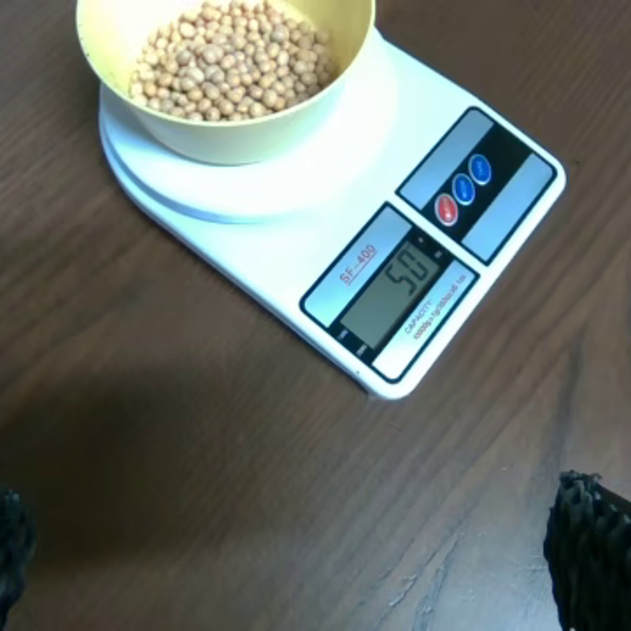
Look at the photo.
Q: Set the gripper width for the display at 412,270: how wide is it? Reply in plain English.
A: The display at 412,270 is approximately 1.9 centimeters in width.
